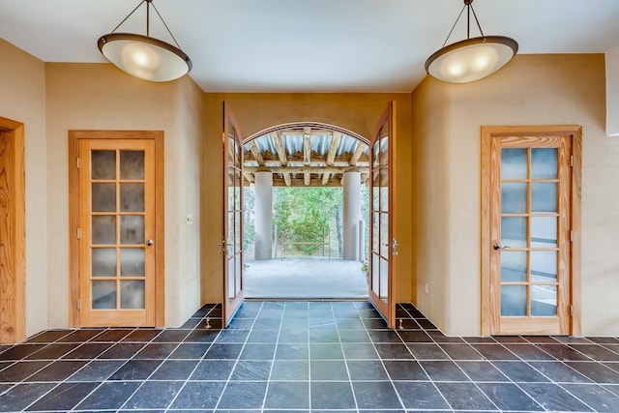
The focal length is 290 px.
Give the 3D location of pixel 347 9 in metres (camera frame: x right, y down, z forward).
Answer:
(0.29, -1.52, 2.24)

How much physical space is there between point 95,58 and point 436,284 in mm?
4320

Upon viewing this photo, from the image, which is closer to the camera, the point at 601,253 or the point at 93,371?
the point at 93,371

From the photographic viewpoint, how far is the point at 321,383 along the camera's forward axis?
2137 millimetres

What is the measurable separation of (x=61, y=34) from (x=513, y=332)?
200 inches

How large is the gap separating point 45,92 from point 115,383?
9.83 ft

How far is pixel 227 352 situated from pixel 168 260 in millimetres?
1175

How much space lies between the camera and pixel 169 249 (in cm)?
311

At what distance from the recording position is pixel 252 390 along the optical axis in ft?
6.77

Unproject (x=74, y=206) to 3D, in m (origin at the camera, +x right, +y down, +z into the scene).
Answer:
(-2.48, 0.00, 3.09)

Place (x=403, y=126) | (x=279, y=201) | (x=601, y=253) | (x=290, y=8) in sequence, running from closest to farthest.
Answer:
1. (x=290, y=8)
2. (x=601, y=253)
3. (x=403, y=126)
4. (x=279, y=201)

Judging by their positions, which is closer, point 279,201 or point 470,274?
point 470,274

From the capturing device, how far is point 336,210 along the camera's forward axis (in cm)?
1266

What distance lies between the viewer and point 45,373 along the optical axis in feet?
7.41

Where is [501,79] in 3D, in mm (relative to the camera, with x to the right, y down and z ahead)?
(1933, -1276, 2936)

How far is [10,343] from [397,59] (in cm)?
468

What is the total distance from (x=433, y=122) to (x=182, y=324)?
11.6 feet

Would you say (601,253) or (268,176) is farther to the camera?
(268,176)

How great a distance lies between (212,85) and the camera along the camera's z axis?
144 inches

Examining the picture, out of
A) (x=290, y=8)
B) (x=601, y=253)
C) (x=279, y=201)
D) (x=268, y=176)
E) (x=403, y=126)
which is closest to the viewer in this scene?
(x=290, y=8)

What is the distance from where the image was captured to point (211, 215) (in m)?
3.87

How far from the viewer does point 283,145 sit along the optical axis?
680cm

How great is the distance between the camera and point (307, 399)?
1.95 metres
